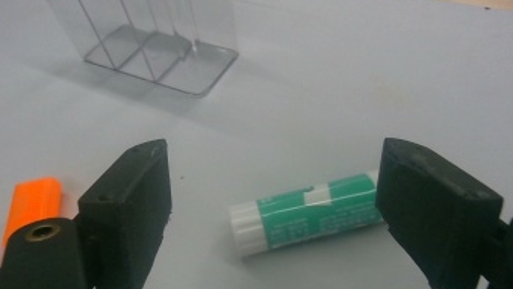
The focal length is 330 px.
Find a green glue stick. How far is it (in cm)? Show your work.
Pixel: (321, 211)
Edges: (302, 190), (314, 238)
Span in pixels = √((314 − 302)² + (238 − 190)²) = 49 px
True span ≈ 2.4 cm
Depth = focal length × true span ÷ span in pixels = 330 × 2.4 ÷ 49 = 16.2 cm
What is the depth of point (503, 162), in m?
0.19
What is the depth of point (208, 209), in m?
0.19
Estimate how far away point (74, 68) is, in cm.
27.6
